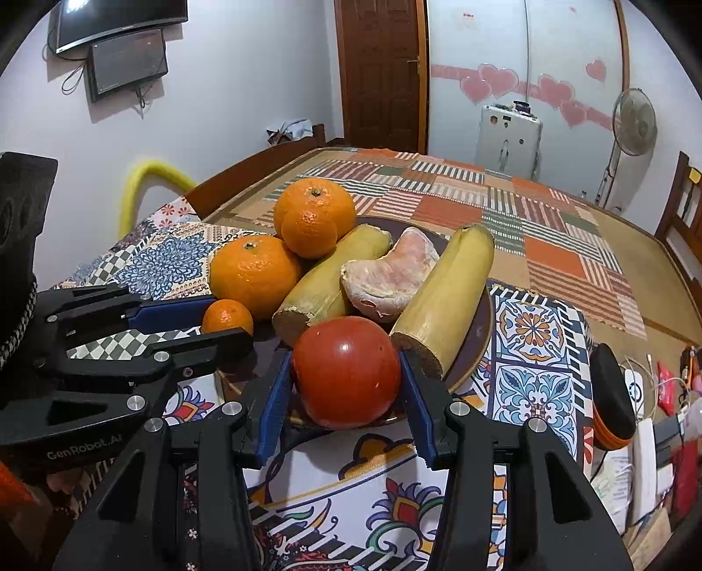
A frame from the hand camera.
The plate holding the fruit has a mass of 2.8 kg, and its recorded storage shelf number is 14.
From the camera's point of view, is the point at (538, 163) or the point at (517, 90) farther away?
Answer: The point at (538, 163) is further away.
How much more remote from the camera is the point at (344, 83) than the cut banana near (443, 299)? Give it in cm.
Answer: Looks like 196.7 centimetres.
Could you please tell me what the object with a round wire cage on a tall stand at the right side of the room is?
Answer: It is a standing fan.
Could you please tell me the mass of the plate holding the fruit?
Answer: The plate has a mass of 2.8 kg.
What is the distance between the camera and the tomato near (347, 371)? Give it in cm.
Answer: About 9.7 centimetres from the camera.
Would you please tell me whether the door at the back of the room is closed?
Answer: Yes, the door at the back is closed.
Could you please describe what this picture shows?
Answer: A black robotic gripper with blue pads is positioned around a tomato in front of a dark plate of fruit on a colourfully patterned tablecloth, with a door, a standing fan and heart decorations in the background.
